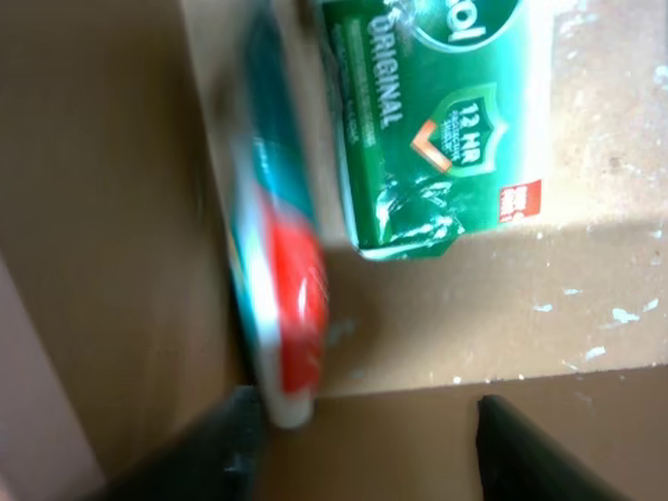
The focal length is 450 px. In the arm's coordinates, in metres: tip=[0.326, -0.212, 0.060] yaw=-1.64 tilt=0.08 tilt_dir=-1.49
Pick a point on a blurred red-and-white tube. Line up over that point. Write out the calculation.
Blurred red-and-white tube: pixel (283, 279)
Where the gripper would land: (346, 265)
Gap right in the picture ≈ -0.020 m
Gap up in the picture ≈ 0.009 m (as if seen from straight overhead; perspective puts the point's pixel below the landing spot)
Picture right, in the arm's axes = (cos(yaw), sin(yaw)) = (cos(-1.64), sin(-1.64)) = (-0.069, -0.998)
Picture up, in the arm's axes = (-sin(yaw), cos(yaw)) = (0.998, -0.069)
Move = gap right × picture right + gap up × picture up = -0.020 × (-0.069, -0.998) + 0.009 × (0.998, -0.069) = (0.010, 0.019) m
New position = tip + move = (0.326, -0.212) + (0.010, 0.019) = (0.336, -0.193) m
Length of the move = √(0.010² + 0.019²) = 0.021 m
Already lined up (within 0.02 m)? 0.021 ≥ 0.02, so no
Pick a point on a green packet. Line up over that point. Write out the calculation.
Green packet: pixel (426, 125)
Where the gripper would land: (346, 265)
Gap right in the picture ≈ 0.017 m
Gap up in the picture ≈ 0.052 m
Picture right, in the arm's axes = (cos(yaw), sin(yaw)) = (cos(-1.64), sin(-1.64)) = (-0.069, -0.998)
Picture up, in the arm's axes = (-sin(yaw), cos(yaw)) = (0.998, -0.069)
Move = gap right × picture right + gap up × picture up = 0.017 × (-0.069, -0.998) + 0.052 × (0.998, -0.069) = (0.051, -0.021) m
New position = tip + move = (0.326, -0.212) + (0.051, -0.021) = (0.377, -0.233) m
Length of the move = √(0.051² + (-0.021)²) = 0.055 m
Already lined up (within 0.02 m)? 0.055 ≥ 0.02, so no
